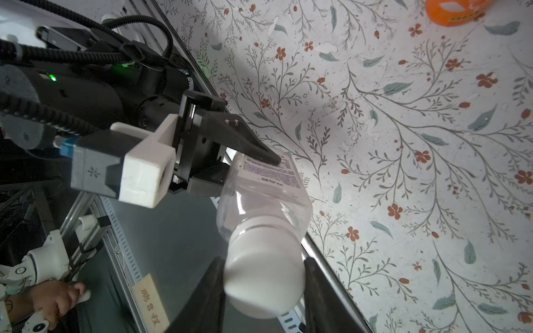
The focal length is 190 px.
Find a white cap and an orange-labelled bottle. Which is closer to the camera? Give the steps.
White cap: at (263, 268), depth: about 7.9 cm
Orange-labelled bottle: at (450, 13), depth: about 20.0 cm
Compare the depths: 7.9 < 20.0
Closer: white cap
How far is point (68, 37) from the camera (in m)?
0.195
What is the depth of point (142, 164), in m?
0.106
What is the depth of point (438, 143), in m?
0.226
